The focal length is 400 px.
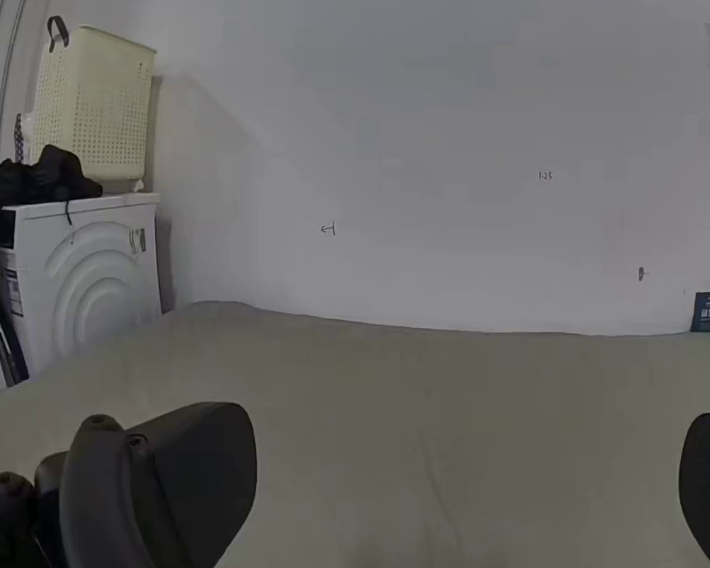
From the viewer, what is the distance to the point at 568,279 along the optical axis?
1.084 meters

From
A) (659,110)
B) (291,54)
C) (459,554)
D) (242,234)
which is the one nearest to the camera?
(459,554)

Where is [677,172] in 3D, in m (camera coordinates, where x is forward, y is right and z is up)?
(0.913, 0.970, 0.327)

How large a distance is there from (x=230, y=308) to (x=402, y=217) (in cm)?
63.3

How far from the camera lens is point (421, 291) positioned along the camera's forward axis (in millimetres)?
1214

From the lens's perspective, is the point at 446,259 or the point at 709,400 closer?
the point at 709,400

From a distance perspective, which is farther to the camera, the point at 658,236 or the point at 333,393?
the point at 658,236

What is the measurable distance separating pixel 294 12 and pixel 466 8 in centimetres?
56.4

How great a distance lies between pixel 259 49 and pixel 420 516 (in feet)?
4.407

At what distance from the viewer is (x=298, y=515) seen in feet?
1.545

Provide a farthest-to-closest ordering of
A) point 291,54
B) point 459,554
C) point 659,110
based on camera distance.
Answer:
point 291,54
point 659,110
point 459,554

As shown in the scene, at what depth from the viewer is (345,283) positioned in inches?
50.24

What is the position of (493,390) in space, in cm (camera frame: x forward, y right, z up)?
(77.8, 27.1, -22.6)

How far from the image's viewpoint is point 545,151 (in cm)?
102.0

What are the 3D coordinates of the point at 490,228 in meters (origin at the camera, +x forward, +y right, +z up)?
(1.116, 0.391, 0.160)

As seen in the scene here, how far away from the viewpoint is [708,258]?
938 mm

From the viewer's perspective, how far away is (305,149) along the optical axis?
121.7 centimetres

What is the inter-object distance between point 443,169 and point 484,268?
0.318m

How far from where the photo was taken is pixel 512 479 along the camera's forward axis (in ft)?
1.672

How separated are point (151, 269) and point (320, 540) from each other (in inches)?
44.35

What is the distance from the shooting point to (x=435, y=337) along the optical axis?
110.6 cm

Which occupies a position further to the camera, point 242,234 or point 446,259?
point 242,234

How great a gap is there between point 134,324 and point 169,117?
724 mm
